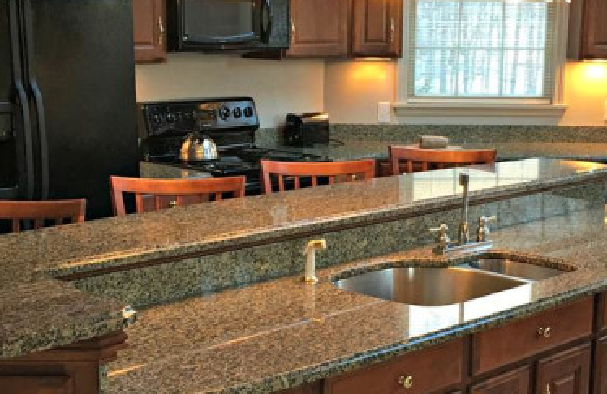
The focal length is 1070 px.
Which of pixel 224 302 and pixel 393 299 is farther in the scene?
pixel 393 299

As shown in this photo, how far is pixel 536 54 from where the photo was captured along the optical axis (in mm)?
6467

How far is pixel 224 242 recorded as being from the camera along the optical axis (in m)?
2.81

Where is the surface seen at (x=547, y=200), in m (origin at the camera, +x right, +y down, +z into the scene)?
(0.93, 0.01, 4.04)

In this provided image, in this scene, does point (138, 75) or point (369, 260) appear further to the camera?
point (138, 75)

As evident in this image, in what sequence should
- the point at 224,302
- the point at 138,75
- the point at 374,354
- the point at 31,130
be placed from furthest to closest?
the point at 138,75, the point at 31,130, the point at 224,302, the point at 374,354

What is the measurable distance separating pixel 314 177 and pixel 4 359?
2710 millimetres

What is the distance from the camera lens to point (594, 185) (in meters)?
4.22

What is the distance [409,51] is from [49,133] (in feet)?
8.75

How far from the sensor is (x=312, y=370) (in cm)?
219

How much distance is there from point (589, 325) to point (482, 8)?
12.4 feet

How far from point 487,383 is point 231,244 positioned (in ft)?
2.49

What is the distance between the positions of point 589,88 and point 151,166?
278 cm

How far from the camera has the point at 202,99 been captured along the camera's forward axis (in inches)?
231

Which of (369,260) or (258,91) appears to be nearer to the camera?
(369,260)

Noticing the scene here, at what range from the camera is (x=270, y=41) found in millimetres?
5692

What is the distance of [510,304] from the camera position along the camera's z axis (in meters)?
2.72

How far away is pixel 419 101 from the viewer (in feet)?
21.2

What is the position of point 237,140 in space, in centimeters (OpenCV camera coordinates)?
(-36, -31, 601)

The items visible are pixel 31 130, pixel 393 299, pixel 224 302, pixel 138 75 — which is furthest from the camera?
pixel 138 75

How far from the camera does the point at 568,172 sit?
4.12 metres

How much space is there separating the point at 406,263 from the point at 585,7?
3.40 metres

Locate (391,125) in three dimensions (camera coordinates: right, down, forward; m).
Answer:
(0.53, -0.43, 6.48)
